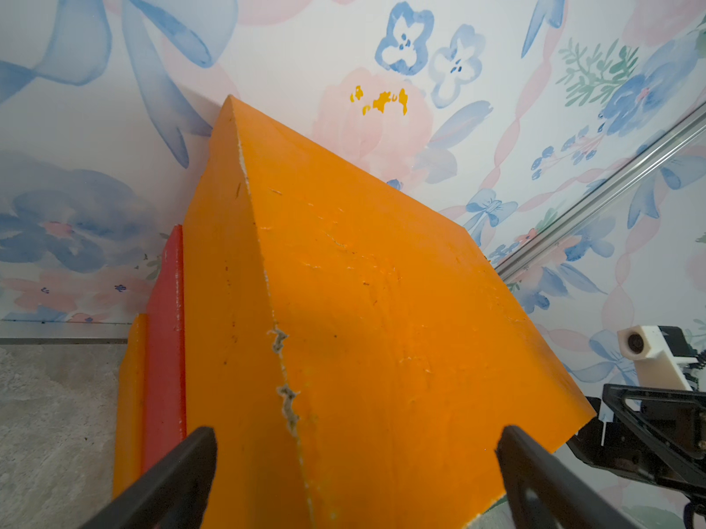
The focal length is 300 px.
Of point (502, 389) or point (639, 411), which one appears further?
point (639, 411)

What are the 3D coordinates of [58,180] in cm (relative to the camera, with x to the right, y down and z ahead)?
(-26.0, -7.0, 26.9)

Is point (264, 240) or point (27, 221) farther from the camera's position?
point (27, 221)

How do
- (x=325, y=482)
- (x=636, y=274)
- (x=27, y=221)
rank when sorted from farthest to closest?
(x=636, y=274)
(x=27, y=221)
(x=325, y=482)

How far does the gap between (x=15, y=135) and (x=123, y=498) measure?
12.16 inches

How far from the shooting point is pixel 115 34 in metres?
0.219

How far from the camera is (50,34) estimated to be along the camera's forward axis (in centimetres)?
20.8

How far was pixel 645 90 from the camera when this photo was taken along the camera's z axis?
43.5 cm

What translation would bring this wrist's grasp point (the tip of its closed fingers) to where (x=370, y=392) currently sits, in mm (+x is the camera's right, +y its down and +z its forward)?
(5, -3, 26)

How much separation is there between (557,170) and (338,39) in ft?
1.492

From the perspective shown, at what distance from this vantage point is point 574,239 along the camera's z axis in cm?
65.0

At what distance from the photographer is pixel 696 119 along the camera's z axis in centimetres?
50.1

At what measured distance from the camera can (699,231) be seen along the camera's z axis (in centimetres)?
51.1

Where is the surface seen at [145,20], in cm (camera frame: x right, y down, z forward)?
(-14.9, -16.4, 21.9)

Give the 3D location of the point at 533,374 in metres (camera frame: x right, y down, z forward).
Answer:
(0.159, 0.091, 0.255)

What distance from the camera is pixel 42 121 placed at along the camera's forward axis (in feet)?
0.782

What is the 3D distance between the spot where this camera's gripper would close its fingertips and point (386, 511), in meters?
0.026

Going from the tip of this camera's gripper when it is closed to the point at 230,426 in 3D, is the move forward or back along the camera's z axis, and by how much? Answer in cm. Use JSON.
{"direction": "forward", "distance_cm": 3.1}

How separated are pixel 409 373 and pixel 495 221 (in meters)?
0.522

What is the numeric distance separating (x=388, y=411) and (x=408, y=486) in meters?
0.024

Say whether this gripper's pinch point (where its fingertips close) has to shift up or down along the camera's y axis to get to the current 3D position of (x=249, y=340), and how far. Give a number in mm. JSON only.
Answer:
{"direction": "up", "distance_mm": 23}

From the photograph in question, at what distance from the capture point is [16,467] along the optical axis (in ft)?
0.921

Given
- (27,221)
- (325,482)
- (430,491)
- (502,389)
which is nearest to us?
(325,482)

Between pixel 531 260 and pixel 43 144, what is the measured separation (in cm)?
82.5

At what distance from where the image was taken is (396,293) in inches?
7.09

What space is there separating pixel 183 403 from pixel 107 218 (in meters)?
0.231

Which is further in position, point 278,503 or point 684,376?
point 684,376
